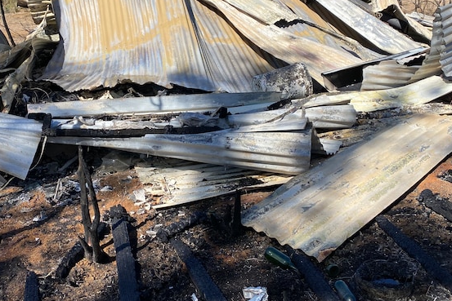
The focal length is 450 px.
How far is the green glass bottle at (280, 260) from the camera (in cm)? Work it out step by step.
Opposite edges: (264, 250), (297, 269)
Real span ~ 21.1 cm
Span in the image = sqrt((297 - 264)**2 + (269 - 250)**2) = 38 px
Depth = focal length * real span / span in the image = 450 * 21.1 / 38 = 249.9 cm
